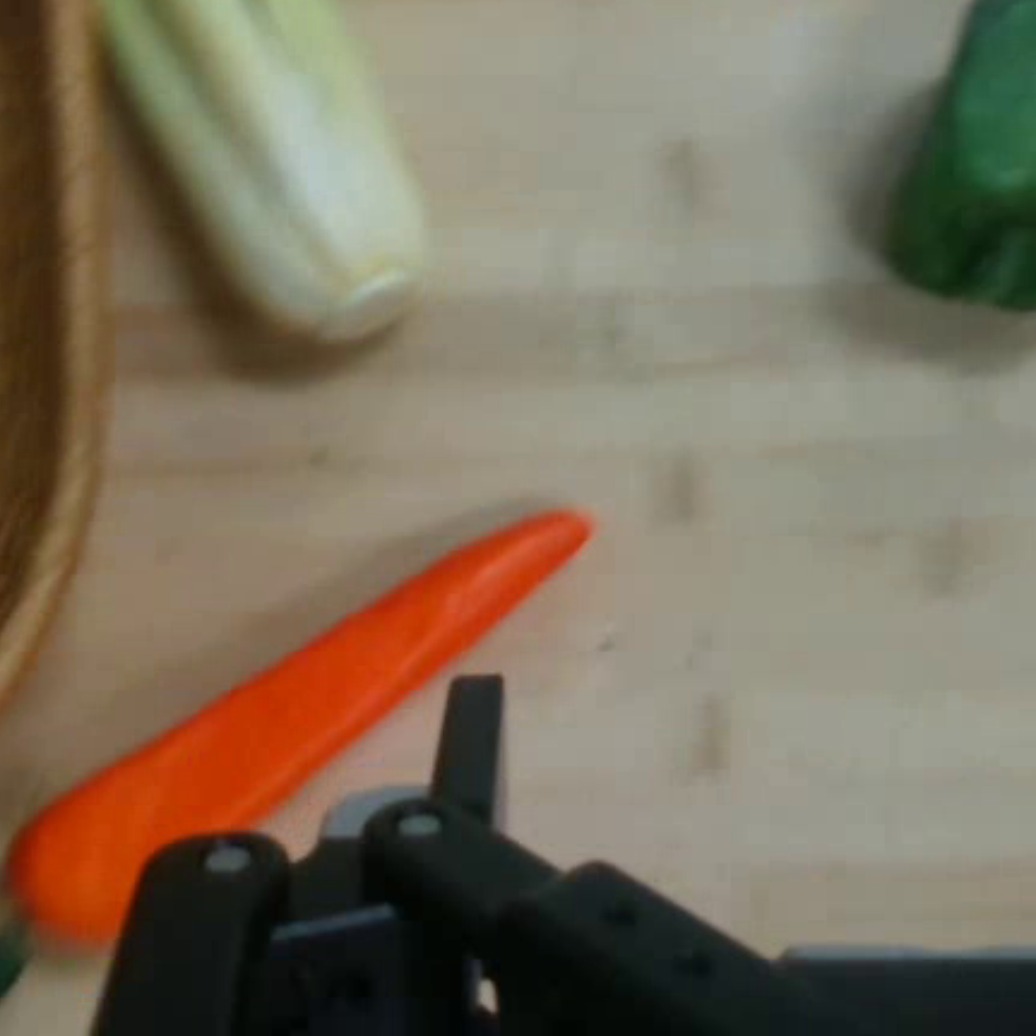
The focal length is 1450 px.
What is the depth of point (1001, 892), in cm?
39.2
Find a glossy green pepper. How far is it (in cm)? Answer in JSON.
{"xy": [1032, 133], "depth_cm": 37.3}
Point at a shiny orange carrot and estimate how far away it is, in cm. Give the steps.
Location: (313, 712)
Opposite edges: (24, 916), (534, 515)
Apparent size = √((534 - 24)² + (916 - 515)²) = 649 px
Actual size ≈ 16.2 cm
Depth = focal length × actual size / apparent size = 1450 × 16.2 / 649 = 36.2 cm
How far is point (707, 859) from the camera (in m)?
0.39
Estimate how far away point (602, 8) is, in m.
0.45
